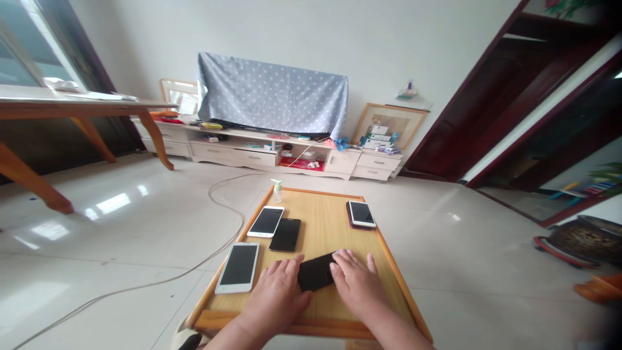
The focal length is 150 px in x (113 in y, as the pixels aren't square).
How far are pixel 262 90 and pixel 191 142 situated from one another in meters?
1.114

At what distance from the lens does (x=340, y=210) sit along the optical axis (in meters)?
0.618

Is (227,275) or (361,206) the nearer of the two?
(227,275)

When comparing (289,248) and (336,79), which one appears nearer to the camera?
(289,248)

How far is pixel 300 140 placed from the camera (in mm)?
1728

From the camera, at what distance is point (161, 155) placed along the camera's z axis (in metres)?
1.569

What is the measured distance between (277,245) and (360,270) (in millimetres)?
221

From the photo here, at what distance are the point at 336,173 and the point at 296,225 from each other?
141.6 cm

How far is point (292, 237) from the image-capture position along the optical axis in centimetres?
44.9

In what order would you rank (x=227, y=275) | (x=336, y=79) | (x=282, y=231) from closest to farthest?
(x=227, y=275), (x=282, y=231), (x=336, y=79)

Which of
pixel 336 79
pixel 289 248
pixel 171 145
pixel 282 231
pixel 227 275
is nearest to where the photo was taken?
pixel 227 275

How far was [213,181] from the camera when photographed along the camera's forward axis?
1.694 m

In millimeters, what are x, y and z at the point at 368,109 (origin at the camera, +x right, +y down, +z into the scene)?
(623, -1037, 1726)

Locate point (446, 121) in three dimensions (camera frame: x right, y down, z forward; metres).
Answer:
(1.683, -0.959, 1.949)

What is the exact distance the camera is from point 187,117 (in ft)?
5.794

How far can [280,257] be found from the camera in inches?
15.40

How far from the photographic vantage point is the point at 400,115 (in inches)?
69.69

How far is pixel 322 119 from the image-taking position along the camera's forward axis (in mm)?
1579

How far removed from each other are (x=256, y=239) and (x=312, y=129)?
154.7 cm

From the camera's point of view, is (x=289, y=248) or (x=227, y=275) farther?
(x=289, y=248)

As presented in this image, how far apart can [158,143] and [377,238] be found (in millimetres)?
2016

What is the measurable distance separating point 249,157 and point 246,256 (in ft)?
5.195

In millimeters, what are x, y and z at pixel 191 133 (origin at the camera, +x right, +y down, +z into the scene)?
(-1332, -680, 1709)
